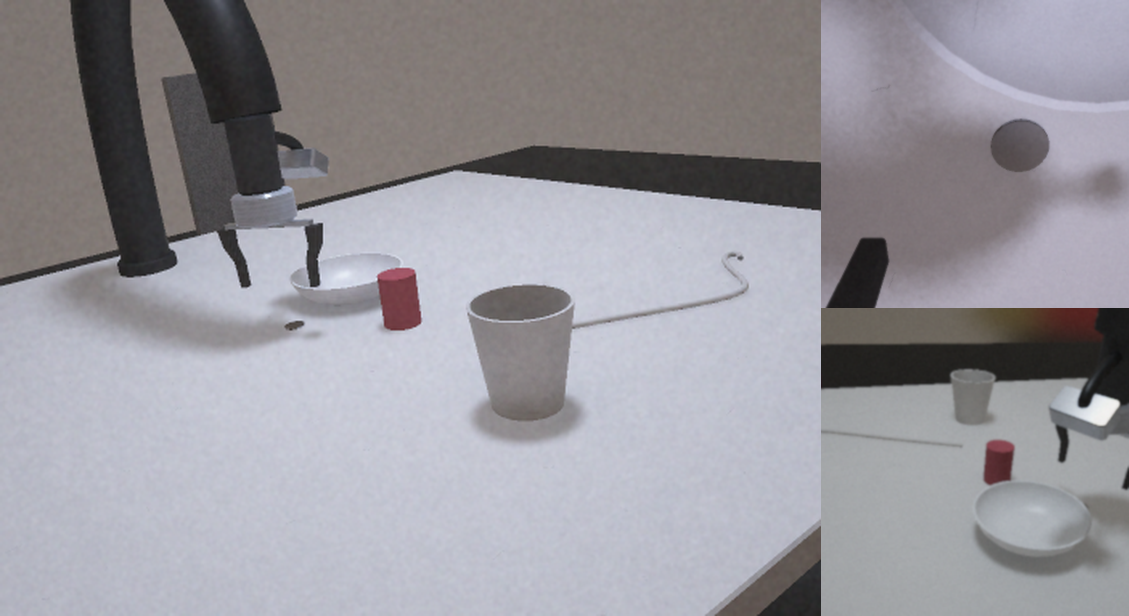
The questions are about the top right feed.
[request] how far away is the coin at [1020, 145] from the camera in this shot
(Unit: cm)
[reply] 17.6
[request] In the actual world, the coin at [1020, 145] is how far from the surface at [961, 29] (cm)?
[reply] 6.0
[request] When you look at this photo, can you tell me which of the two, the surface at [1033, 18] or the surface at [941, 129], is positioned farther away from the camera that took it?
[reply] surface at [941, 129]
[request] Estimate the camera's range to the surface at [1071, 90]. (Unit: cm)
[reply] 13.5
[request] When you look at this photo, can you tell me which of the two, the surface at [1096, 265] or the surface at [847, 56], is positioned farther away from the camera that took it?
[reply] surface at [1096, 265]
